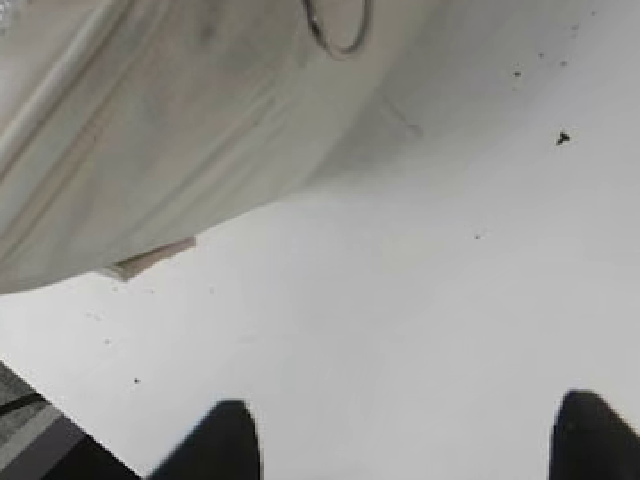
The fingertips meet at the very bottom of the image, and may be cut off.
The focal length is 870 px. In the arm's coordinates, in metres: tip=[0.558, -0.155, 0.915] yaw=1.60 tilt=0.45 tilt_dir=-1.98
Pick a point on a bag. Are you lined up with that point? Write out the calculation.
Bag: at (79, 79)
Spot straight below the gripper: (597, 263)
Gap right in the picture ≈ -0.057 m
Gap up in the picture ≈ 0.052 m
Picture right, in the arm's axes = (cos(yaw), sin(yaw)) = (cos(1.60), sin(1.60)) = (-0.029, 1.000)
Picture up, in the arm's axes = (-sin(yaw), cos(yaw)) = (-1.000, -0.029)
Move = gap right × picture right + gap up × picture up = -0.057 × (-0.029, 1.000) + 0.052 × (-1.000, -0.029) = (-0.050, -0.059) m
Target = tip + move = (0.558, -0.155) + (-0.050, -0.059) = (0.508, -0.214) m
Distance to move = √((-0.050)² + (-0.059)²) = 0.077 m
Lined up (within 0.02 m)? 0.077 ≥ 0.02, so no
